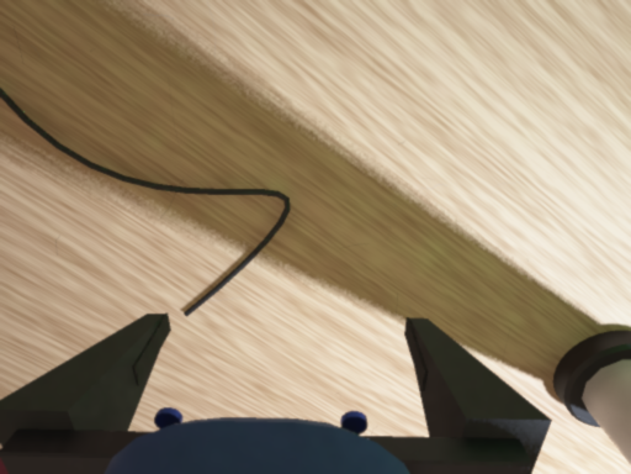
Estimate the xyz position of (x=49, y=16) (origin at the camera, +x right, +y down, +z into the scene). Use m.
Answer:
(-0.168, -0.139, 0.241)

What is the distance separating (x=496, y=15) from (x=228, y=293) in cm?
26.9

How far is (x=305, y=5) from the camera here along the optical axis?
0.23m

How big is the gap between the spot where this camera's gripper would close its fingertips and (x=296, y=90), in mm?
178

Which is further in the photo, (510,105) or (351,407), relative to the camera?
(351,407)

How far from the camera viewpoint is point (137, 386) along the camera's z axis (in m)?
0.11

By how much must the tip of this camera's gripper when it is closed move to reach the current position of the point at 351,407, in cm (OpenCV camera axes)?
(4.3, 13.1, 22.8)

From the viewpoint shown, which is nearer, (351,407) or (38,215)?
(38,215)

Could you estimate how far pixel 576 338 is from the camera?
1.044 feet

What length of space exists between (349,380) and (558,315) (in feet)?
0.60

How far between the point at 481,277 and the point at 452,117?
126 mm

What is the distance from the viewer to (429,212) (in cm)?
28.1

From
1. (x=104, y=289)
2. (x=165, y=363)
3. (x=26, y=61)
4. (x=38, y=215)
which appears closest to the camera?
(x=26, y=61)

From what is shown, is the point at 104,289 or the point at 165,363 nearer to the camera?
the point at 104,289

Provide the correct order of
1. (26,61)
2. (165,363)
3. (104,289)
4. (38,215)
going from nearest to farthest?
(26,61) < (38,215) < (104,289) < (165,363)

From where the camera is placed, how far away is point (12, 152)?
27.4cm

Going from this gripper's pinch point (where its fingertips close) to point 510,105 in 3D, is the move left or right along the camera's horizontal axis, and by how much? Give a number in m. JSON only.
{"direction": "right", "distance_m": 0.139}

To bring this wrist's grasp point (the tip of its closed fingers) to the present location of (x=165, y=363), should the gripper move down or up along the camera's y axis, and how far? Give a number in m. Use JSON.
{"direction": "down", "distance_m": 0.085}

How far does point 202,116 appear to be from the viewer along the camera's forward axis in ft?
0.85

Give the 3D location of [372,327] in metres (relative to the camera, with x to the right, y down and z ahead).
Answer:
(0.048, 0.076, 0.320)

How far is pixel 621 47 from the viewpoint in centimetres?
23.7

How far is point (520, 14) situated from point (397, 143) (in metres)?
0.10

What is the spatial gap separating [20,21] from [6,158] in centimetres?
9.4

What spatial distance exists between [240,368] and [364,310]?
125 millimetres

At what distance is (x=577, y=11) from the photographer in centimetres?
23.1

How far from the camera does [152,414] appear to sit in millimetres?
365

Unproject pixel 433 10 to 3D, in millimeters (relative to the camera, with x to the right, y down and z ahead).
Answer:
(72, -139, 233)
